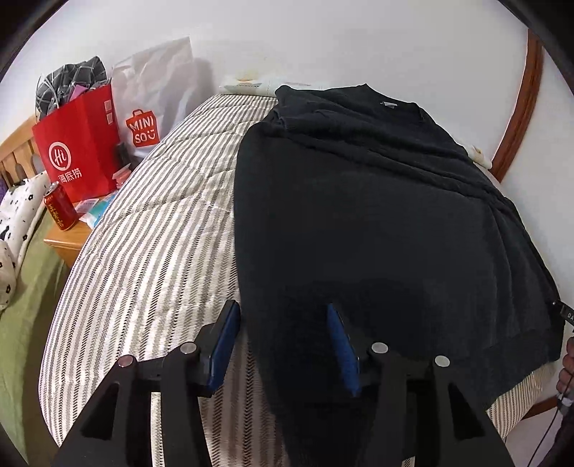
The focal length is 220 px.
Along the camera's viewing axis, the striped bed near [151, 230] is 15.3 centimeters out.
From the lens, point [447, 264] is about 15.1 centimeters away.
The straight-line distance between point [377, 379] and the striped bed near [151, 230] is 17.6 centimeters.
The depth of point [334, 367] is 10.4 centimeters.
Weighing point [218, 326] against point [154, 249] for camera distance, the nearer is point [218, 326].
Relative to the camera, point [215, 364] sits at a depth of 7.2 centimeters.
